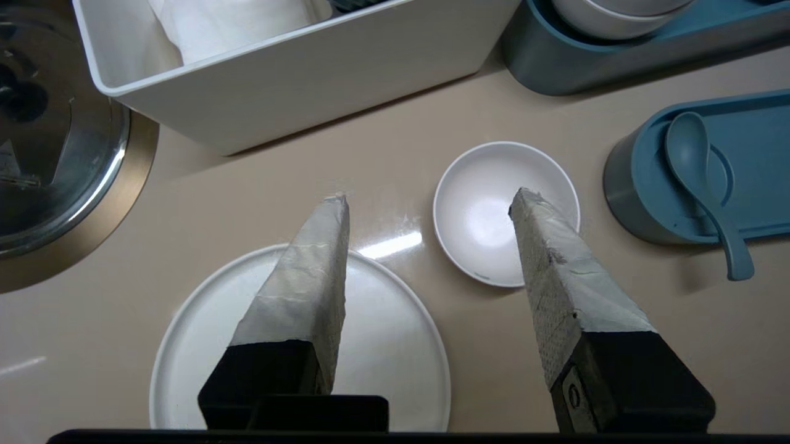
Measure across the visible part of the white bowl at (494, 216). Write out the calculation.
Real size ≈ 13.2 cm
Edges: (451, 260), (552, 159)
Size in pixels = √((552 − 451)² + (260 − 159)²) = 143 px
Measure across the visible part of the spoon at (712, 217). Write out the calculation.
Real size ≈ 15.2 cm
Edges: (677, 117), (734, 280)
Size in pixels = √((734 − 677)² + (280 − 117)²) = 173 px
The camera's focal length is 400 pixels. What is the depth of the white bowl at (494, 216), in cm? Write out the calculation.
Distance from the camera = focal length × real size ÷ size in pixels = 400 × 13.2 ÷ 143 = 36.9 cm
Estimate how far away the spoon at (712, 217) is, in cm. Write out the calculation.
Distance from the camera = focal length × real size ÷ size in pixels = 400 × 15.2 ÷ 173 = 35.1 cm
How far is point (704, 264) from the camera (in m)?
0.396
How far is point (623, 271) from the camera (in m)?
0.397
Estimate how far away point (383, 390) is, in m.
0.377
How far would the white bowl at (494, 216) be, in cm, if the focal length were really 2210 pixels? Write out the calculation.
Distance from the camera = focal length × real size ÷ size in pixels = 2210 × 13.2 ÷ 143 = 204.0 cm
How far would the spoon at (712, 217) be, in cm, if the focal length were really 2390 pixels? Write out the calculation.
Distance from the camera = focal length × real size ÷ size in pixels = 2390 × 15.2 ÷ 173 = 210.0 cm
